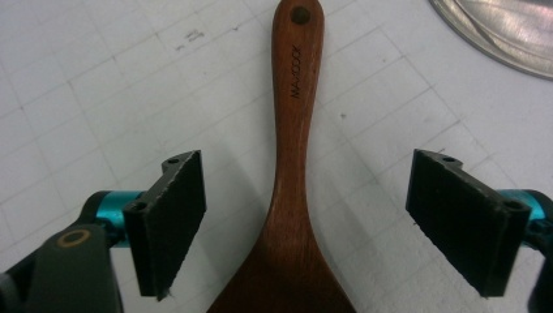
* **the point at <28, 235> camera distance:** 4.7 in
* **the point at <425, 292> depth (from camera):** 4.3 in
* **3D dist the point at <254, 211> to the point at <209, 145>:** 1.4 in
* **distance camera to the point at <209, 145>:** 5.0 in
